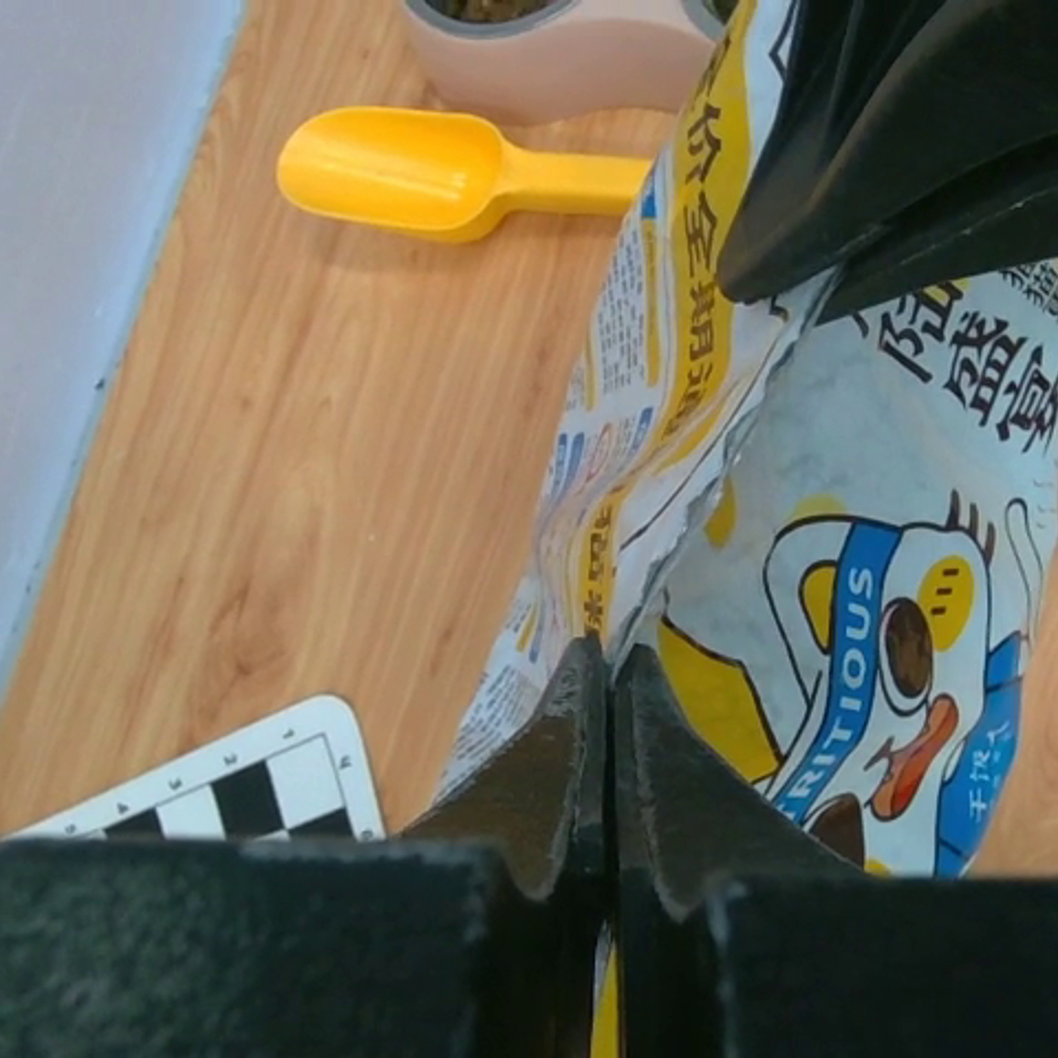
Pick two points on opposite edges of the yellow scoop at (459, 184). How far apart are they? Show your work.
Physical span ≈ 5.9 cm
Opposite edges: (448, 241), (472, 118)
Span in pixels = √((472 − 448)² + (241 − 118)²) = 125 px
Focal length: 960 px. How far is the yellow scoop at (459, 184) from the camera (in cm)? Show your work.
Distance = focal length × physical span ÷ span in pixels = 960 × 5.9 ÷ 125 = 45.3 cm
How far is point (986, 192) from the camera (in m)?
0.11
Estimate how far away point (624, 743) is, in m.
0.10
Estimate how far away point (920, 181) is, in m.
0.11
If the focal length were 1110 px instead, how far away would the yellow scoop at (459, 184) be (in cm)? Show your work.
Distance = focal length × physical span ÷ span in pixels = 1110 × 5.9 ÷ 125 = 52.4 cm
